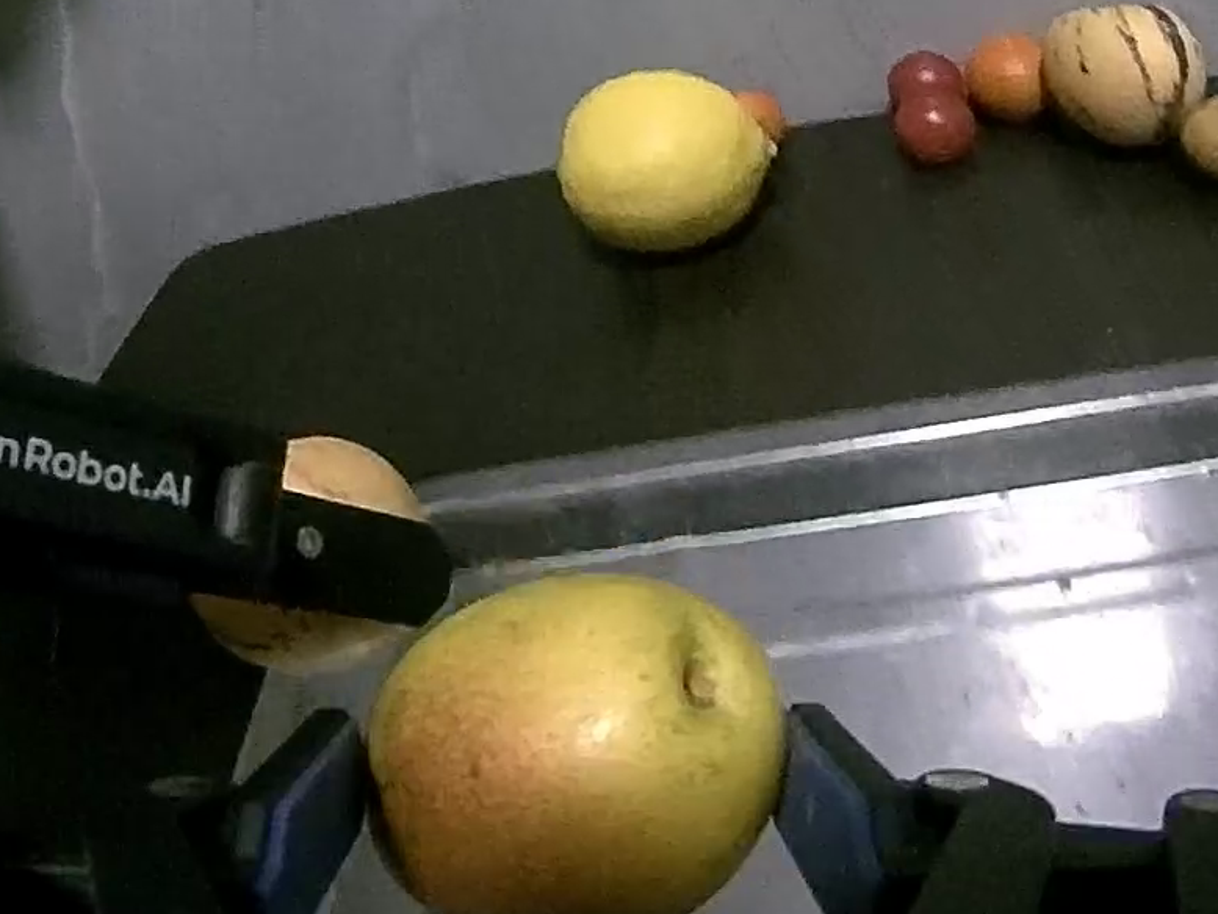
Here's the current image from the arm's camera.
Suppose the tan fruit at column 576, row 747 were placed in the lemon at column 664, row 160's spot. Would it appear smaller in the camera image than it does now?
yes
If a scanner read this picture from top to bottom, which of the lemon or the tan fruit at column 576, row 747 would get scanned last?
the tan fruit
